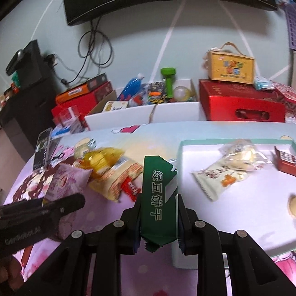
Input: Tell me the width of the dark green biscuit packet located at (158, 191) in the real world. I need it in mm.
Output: Roughly 24mm.
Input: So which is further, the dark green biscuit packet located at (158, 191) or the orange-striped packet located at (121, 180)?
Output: Probably the orange-striped packet.
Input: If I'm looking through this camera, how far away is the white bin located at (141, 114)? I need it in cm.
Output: Depth: 43cm.
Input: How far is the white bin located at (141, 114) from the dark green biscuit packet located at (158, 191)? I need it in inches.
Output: 15in
